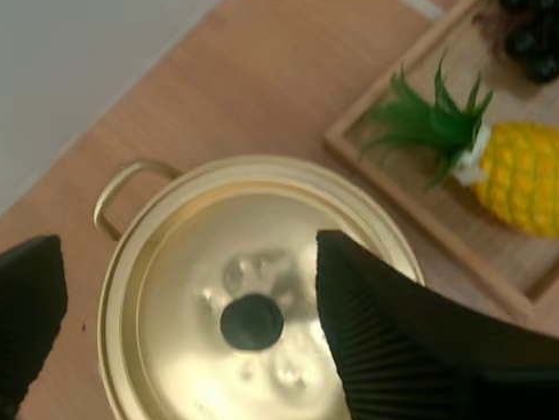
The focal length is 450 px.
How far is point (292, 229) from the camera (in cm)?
23.4
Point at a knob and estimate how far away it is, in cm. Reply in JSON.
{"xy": [253, 323], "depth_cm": 19.8}
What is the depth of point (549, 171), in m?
0.222
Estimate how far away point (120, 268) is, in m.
0.240
